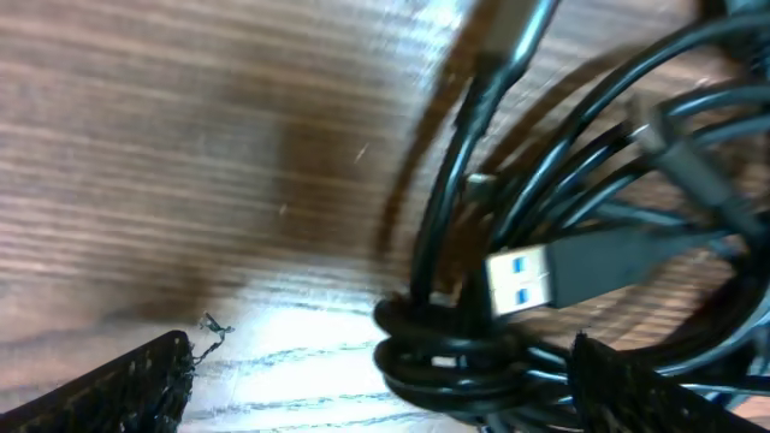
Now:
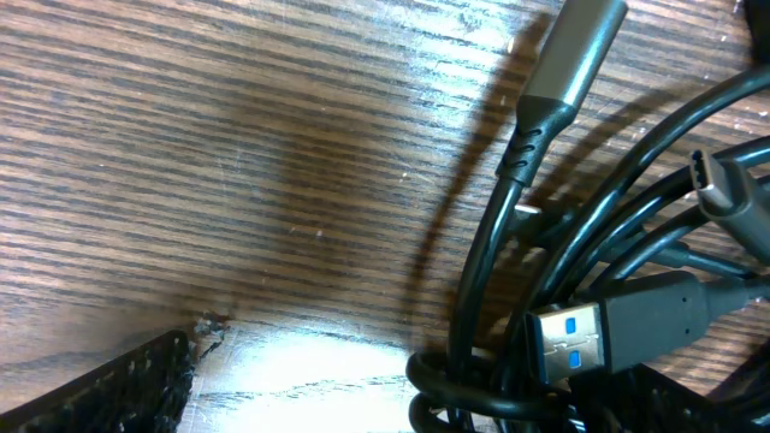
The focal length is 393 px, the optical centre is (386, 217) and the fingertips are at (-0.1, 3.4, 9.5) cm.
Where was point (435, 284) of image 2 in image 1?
[397, 256]
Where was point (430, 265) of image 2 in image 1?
[391, 238]
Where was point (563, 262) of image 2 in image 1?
[517, 210]
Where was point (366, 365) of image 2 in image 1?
[339, 332]
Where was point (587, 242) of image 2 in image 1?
[539, 191]
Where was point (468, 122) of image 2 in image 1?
[420, 99]
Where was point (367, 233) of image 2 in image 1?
[330, 211]
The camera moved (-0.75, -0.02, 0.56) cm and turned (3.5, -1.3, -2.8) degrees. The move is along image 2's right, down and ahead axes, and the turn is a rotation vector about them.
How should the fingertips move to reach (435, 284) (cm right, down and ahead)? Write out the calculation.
In image 1: (397, 256)
Lens distortion: small
Without the rotation = (397, 256) rotated by (-3.5, 1.3, 2.8) degrees = (404, 281)
Shift in x = 404 - 435 = -31 px
Pixels from centre = 404 - 386 = 18 px
Depth = (focal length · move right - pixels from centre · move ahead) / shift = (393 · (-0.75) - 18 · 0.56) / (-31) = (-294.75 - 10.08) / (-31) = -304.83 / (-31) = 9.8 cm
Right of the camera = (x - centre x) · depth / focal length = (435 - 386) · 9.8 / 393 = 1.2 cm
Down from the camera = (y - centre y) · depth / focal length = (284 - 217) · 9.8 / 393 = 1.7 cm
From the fingertips = (right, down, depth) - fingertips = (1.2, 1.7, 9.8) - (-0.1, 3.4, 9.5) = (1.3, -1.7, 0.3) cm
Would the fingertips close on that exact spot? maybe
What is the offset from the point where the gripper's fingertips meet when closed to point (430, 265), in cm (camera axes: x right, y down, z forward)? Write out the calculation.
In image 1: (391, 238)
Lens distortion: small
Without the rotation = (391, 238) rotated by (-3.5, 1.3, 2.8) degrees = (398, 263)
Shift in x = 398 - 430 = -32 px
Pixels from centre = 398 - 386 = 12 px
Depth = (focal length · move right - pixels from centre · move ahead) / shift = (393 · (-0.75) - 12 · 0.56) / (-32) = (-294.75 - 6.72) / (-32) = -301.47 / (-32) = 9.4 cm
Right of the camera = (x - centre x) · depth / focal length = (430 - 386) · 9.4 / 393 = 1.1 cm
Down from the camera = (y - centre y) · depth / focal length = (265 - 217) · 9.4 / 393 = 1.1 cm
From the fingertips = (right, down, depth) - fingertips = (1.1, 1.1, 9.4) - (-0.1, 3.4, 9.5) = (1.2, -2.3, -0.1) cm
Would the fingertips close on that exact spot? no
